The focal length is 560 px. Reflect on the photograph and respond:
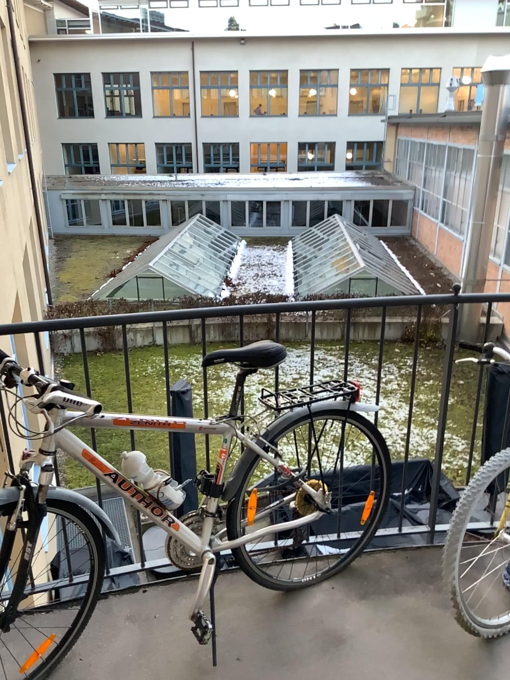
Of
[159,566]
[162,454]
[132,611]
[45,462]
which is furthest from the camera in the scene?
[159,566]

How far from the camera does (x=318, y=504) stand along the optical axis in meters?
2.05

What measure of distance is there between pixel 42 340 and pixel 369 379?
43.5 inches

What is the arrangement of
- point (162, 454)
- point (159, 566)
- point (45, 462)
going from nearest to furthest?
1. point (45, 462)
2. point (162, 454)
3. point (159, 566)

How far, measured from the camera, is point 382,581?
6.73 feet

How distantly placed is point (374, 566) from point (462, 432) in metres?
0.61

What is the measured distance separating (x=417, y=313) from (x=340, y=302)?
298 mm

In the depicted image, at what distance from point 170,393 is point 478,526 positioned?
1027mm

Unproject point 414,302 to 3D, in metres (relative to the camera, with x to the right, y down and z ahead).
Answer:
(0.56, -0.10, 1.96)

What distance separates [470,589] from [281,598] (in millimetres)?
666

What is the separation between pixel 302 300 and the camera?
1908mm

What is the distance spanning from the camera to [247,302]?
1857mm

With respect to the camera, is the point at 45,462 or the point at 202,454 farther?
the point at 202,454

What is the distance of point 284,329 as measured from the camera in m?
1.92

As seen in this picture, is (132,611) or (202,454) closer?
(202,454)

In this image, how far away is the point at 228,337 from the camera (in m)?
1.87

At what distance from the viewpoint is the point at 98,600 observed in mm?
1915

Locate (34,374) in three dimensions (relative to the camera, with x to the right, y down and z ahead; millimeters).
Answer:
(-587, 112, 1507)

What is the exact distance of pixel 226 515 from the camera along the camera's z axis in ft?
6.14

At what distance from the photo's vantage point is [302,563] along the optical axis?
212 centimetres

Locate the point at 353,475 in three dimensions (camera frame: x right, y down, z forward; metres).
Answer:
(0.38, 0.54, 2.14)

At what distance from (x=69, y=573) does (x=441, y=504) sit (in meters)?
1.41

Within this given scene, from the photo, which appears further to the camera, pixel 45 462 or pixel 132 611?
pixel 132 611
